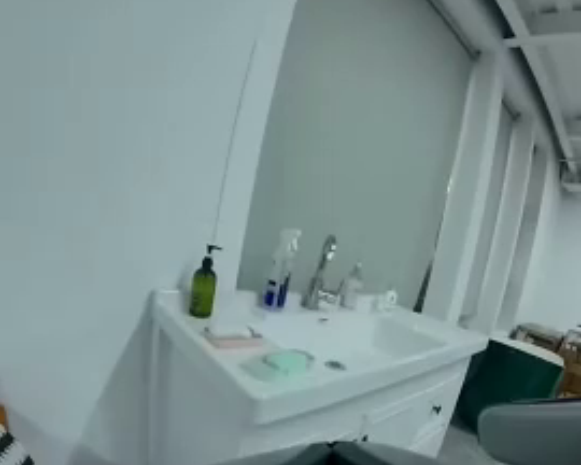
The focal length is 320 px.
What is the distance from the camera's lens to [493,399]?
1595 millimetres

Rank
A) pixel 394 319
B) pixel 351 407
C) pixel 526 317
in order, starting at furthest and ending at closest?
pixel 526 317 → pixel 394 319 → pixel 351 407

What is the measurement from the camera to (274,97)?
3.842 ft

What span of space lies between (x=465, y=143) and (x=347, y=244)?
135.4cm

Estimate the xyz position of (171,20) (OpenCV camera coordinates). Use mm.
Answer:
(-307, -538, 759)

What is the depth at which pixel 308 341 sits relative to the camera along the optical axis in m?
0.97

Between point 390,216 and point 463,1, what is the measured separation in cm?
147.2

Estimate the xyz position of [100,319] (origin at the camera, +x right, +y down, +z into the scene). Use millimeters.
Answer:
(-469, 197, 726)

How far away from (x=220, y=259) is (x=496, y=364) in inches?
69.79

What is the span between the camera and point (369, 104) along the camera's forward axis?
149.5cm

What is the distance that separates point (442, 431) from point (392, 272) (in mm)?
973

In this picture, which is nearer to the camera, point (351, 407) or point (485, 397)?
point (351, 407)

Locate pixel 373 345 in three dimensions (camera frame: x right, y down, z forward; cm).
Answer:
(31.4, 43.1, 115.6)

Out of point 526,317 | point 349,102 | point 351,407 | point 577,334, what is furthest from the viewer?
point 526,317

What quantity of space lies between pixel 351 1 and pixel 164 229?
4.203ft

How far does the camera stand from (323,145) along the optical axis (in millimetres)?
1357

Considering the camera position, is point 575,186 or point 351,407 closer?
point 351,407

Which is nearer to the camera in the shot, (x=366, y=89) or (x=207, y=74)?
(x=207, y=74)

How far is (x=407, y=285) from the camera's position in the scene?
1976mm

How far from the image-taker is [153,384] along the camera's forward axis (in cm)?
77.2

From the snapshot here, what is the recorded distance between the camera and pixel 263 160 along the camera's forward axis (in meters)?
1.18

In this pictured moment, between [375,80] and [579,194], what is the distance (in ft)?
15.69

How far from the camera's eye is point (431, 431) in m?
0.93
